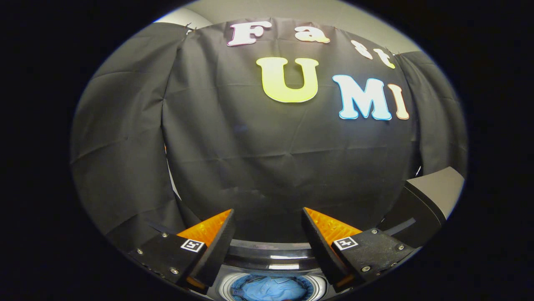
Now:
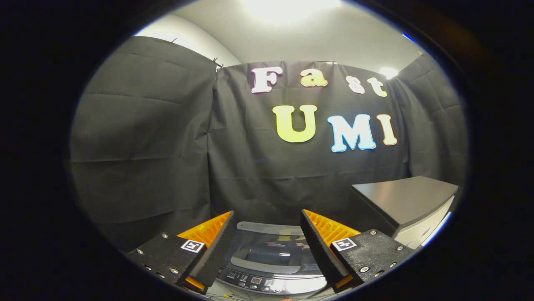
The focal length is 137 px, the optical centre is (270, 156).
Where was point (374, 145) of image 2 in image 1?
[389, 116]
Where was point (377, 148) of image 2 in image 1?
[392, 120]
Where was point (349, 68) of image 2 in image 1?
[352, 35]
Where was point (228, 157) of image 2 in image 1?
[192, 129]
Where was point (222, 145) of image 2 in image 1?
[183, 113]
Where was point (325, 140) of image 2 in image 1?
[330, 103]
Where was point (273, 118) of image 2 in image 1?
[258, 71]
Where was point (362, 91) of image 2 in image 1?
[370, 57]
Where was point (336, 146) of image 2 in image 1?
[345, 111]
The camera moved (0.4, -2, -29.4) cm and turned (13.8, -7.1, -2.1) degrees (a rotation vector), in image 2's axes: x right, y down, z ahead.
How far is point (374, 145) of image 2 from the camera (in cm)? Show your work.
In image 1: (389, 116)
Lens distortion: too large to triangulate
Depth by eye: about 80.0 cm
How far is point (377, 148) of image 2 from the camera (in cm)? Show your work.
In image 1: (392, 120)
Lens distortion: too large to triangulate
Depth by eye: about 79.4 cm
